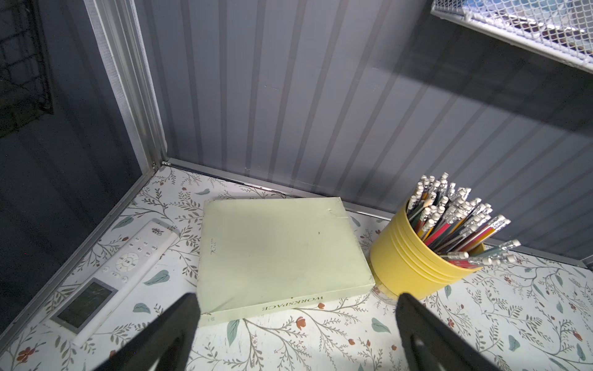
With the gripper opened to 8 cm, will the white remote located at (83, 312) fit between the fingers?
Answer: Yes.
